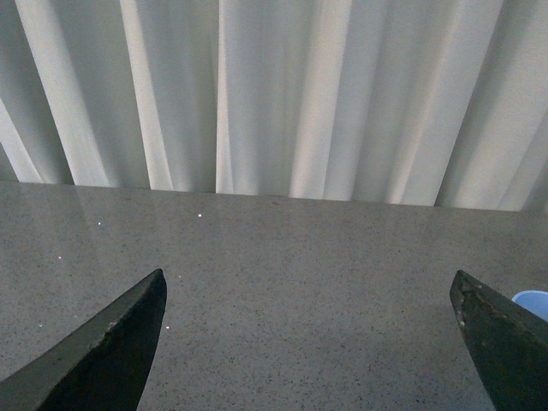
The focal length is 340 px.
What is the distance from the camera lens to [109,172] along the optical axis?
68.1 centimetres

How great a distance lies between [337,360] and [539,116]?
509 mm

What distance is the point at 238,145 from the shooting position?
0.620 metres

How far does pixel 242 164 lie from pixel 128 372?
584mm

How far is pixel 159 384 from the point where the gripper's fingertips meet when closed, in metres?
0.320

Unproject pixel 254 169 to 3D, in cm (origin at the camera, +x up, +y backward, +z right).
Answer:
(7.9, -66.4, -3.7)

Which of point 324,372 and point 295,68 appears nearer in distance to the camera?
point 324,372

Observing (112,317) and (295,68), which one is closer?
(112,317)

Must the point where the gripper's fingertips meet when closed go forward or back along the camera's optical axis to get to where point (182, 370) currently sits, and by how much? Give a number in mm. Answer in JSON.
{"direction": "forward", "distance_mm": 262}

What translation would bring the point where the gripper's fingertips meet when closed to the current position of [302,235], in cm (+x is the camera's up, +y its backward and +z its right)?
(-2.2, -48.2, 4.0)

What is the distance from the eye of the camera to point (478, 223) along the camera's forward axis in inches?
24.93

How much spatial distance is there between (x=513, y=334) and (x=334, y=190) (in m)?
0.614

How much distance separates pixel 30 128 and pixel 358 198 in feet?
2.138

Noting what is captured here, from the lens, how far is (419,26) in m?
0.523

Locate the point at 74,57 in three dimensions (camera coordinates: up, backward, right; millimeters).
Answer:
(248, -550, -325)

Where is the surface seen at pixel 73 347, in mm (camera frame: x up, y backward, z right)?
(-27, -67, -40)

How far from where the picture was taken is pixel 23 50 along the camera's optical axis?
57.9cm

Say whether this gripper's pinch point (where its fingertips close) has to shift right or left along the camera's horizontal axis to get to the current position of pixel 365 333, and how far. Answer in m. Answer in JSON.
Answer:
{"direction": "right", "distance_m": 0.102}

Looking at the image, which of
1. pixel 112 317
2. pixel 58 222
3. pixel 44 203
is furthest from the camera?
pixel 44 203

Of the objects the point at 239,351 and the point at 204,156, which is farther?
the point at 204,156

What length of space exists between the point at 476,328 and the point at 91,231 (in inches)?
23.65

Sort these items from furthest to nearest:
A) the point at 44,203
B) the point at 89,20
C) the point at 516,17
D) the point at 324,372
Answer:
the point at 44,203 → the point at 89,20 → the point at 516,17 → the point at 324,372

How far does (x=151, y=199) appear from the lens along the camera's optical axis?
669 millimetres

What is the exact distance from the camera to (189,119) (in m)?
0.629

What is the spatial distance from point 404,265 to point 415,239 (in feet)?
0.265

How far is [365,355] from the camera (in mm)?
385

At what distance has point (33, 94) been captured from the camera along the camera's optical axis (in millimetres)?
619
